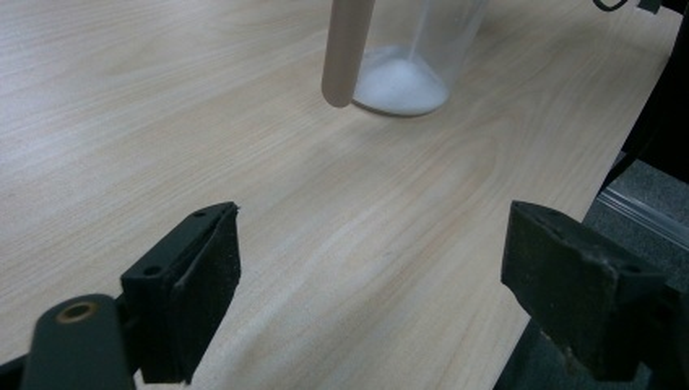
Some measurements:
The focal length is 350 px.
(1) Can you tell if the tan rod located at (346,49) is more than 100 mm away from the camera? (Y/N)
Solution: Y
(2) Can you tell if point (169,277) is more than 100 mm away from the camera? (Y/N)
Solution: N
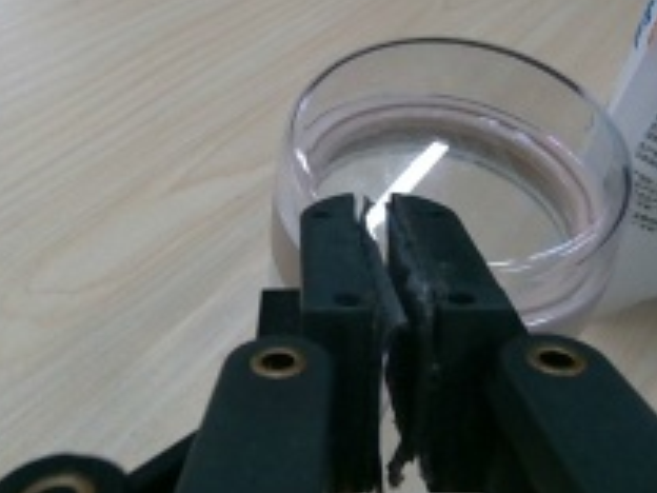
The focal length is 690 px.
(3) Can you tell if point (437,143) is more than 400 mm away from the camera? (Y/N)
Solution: N
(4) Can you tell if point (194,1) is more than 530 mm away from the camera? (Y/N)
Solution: N
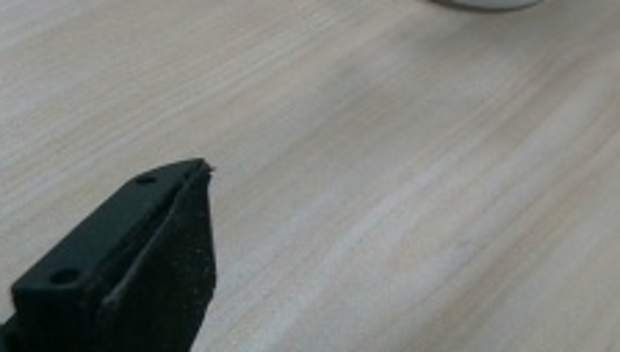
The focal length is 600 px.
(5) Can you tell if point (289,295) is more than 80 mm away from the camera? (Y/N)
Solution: Y
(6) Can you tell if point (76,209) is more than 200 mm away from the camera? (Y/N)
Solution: N
